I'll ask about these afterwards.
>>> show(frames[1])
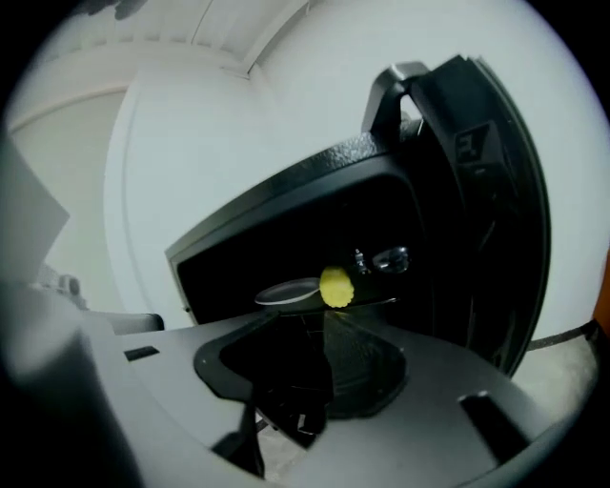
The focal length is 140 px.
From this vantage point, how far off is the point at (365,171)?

About 0.090 metres

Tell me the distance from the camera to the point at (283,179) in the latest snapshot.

About 0.109 metres

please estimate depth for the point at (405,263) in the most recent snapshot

About 0.118 metres

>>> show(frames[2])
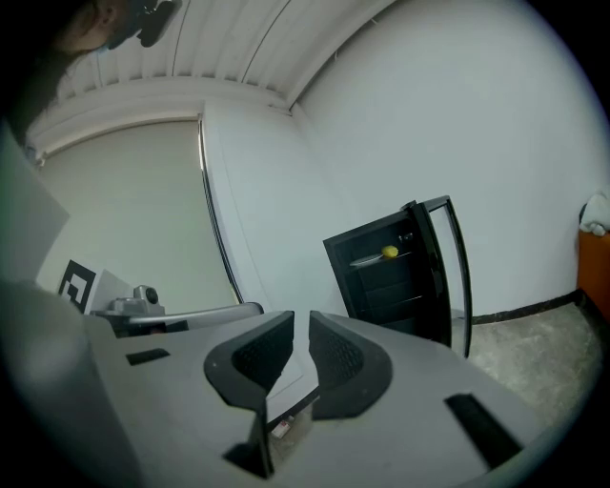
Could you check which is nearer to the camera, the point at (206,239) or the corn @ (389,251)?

The corn @ (389,251)

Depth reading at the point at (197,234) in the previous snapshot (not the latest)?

About 0.156 metres

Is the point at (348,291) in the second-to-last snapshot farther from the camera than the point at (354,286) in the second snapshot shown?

No

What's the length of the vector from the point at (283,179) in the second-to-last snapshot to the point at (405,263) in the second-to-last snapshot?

About 0.132 metres

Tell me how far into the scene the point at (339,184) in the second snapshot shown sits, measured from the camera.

About 1.286 metres

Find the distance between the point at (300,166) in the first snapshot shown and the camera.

About 0.103 metres

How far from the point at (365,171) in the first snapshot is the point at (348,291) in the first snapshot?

About 0.158 metres

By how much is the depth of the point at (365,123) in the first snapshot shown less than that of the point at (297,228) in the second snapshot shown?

0.965 metres

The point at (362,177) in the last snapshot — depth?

About 1.127 metres

